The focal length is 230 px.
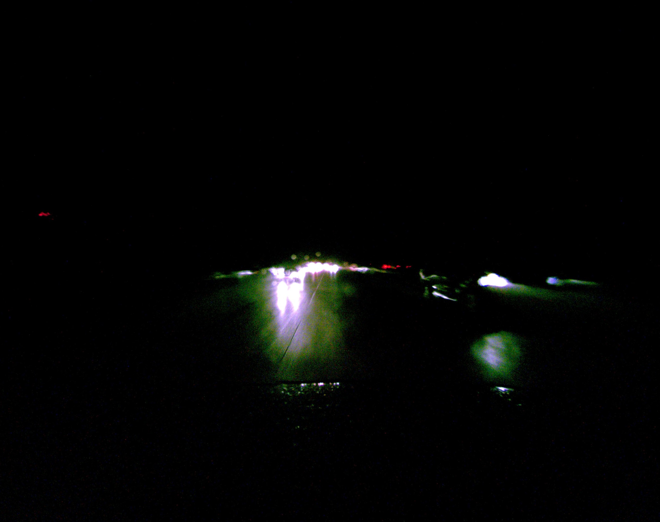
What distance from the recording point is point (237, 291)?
1666 cm

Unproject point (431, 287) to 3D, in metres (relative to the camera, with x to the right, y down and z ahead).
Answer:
(4.02, 0.94, 9.26)

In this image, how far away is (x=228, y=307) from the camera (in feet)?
33.2

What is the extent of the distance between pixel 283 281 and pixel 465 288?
19549mm

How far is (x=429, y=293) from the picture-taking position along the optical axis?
940 cm

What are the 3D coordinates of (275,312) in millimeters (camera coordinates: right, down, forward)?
(-2135, 1837, 8817)

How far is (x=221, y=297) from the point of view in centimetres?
1374

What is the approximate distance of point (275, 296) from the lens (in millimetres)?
13384

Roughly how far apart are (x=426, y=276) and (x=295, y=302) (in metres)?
5.93

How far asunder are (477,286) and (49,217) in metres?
27.1

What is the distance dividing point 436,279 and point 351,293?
5311mm

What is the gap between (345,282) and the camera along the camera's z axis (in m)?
23.0

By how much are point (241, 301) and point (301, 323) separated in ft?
39.2

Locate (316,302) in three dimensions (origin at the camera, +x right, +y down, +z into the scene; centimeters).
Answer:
(-69, 176, 1056)

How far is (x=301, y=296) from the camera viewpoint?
42.0ft

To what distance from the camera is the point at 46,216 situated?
682 inches

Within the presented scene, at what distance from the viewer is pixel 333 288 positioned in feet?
55.0

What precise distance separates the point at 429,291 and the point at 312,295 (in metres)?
6.41
